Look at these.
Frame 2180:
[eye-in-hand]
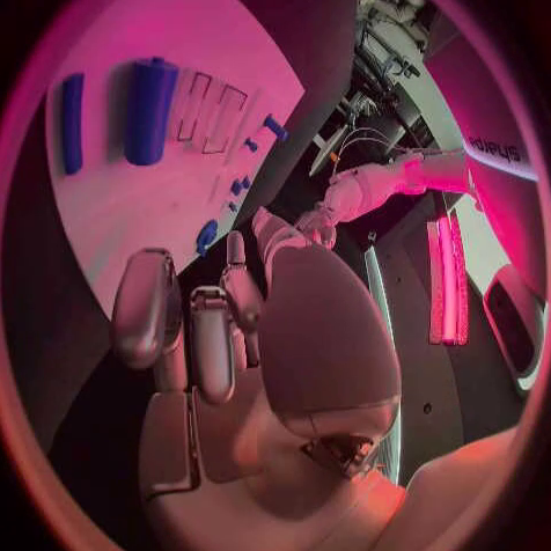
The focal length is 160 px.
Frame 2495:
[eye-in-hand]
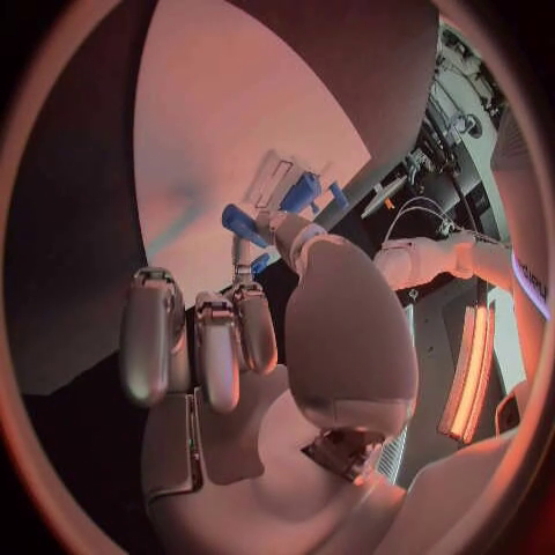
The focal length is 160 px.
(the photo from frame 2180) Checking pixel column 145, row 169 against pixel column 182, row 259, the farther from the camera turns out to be pixel column 182, row 259.
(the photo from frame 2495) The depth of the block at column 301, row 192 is 15.8 cm.
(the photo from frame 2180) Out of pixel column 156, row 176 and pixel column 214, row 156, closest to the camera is pixel column 156, row 176.
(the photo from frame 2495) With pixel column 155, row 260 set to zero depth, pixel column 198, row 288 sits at 13.5 cm.
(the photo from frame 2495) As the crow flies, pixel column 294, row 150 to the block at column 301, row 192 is 3.6 cm.
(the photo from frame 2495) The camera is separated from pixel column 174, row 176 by 8.6 cm.
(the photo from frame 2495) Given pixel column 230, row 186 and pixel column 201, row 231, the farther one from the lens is pixel column 201, row 231.
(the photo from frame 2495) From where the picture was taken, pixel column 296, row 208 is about 17.5 cm away.
